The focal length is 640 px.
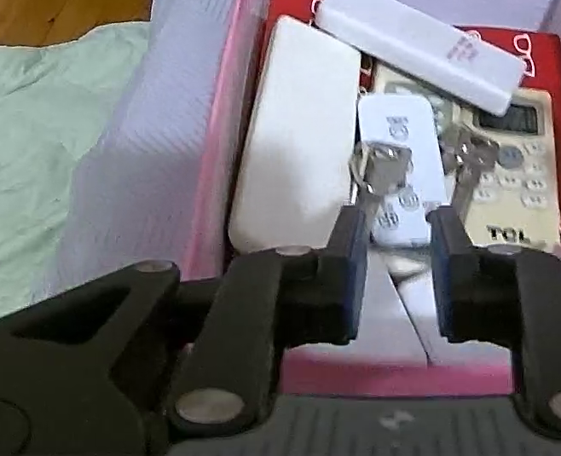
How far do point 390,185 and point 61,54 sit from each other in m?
0.68

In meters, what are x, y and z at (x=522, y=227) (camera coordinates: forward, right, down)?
(0.304, 0.120, 0.002)

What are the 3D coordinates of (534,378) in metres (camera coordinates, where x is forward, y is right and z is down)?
(0.065, 0.027, 0.018)

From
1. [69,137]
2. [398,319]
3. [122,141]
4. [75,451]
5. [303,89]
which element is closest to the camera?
[75,451]

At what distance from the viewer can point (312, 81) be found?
1.054 ft

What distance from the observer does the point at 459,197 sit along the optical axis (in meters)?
0.31

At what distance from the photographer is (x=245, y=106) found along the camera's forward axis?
0.30 meters

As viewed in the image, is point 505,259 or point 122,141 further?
point 122,141

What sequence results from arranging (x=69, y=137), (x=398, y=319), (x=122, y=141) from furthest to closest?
1. (x=69, y=137)
2. (x=122, y=141)
3. (x=398, y=319)

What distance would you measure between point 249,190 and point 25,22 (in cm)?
78.8

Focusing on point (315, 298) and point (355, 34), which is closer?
point (315, 298)

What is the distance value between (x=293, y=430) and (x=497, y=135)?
0.30 metres

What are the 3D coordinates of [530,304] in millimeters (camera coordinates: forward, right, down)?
(81, 33, 11)

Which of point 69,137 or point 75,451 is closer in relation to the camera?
point 75,451

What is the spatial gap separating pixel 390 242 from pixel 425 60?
10.7 cm

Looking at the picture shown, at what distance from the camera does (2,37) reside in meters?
0.89

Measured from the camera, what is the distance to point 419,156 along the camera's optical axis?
1.013ft

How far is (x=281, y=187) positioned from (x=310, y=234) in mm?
25

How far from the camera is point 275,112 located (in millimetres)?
303

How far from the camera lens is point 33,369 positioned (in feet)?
0.23

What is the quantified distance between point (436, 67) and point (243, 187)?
0.420 ft

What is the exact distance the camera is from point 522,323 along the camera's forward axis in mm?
77

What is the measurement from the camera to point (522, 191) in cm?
31.5
